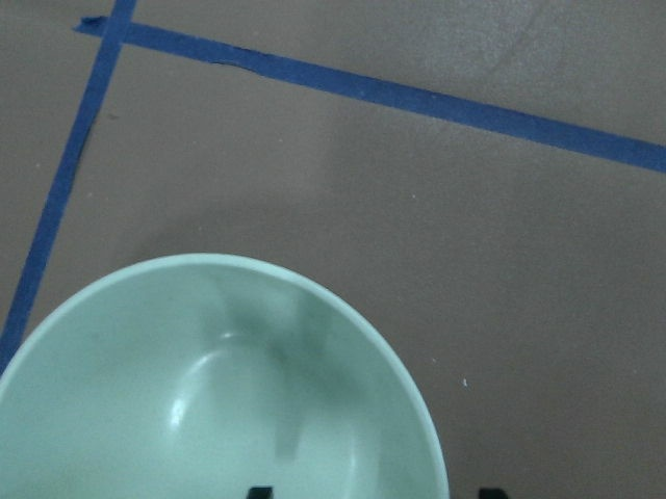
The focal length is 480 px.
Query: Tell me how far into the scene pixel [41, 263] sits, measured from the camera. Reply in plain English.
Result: Estimated at 20.0 cm.
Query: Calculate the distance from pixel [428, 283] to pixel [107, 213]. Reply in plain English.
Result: Estimated: 13.3 cm.
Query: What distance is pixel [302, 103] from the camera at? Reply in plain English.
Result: About 19.5 cm from the camera.
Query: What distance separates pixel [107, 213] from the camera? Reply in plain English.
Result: The depth is 19.9 cm.
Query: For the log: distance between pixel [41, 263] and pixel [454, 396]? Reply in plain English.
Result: I get 17.5 cm.
